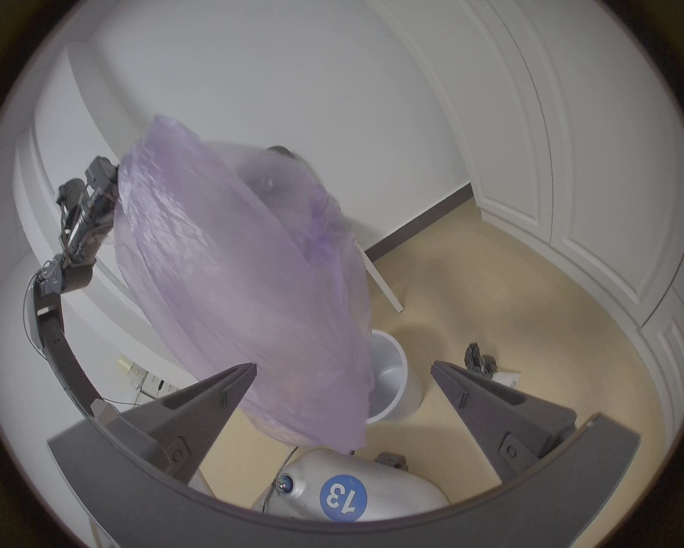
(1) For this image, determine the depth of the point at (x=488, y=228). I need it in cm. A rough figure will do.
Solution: 70 cm
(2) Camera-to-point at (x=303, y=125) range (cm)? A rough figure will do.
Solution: 64 cm
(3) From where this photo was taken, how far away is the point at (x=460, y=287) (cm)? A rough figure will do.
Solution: 63 cm
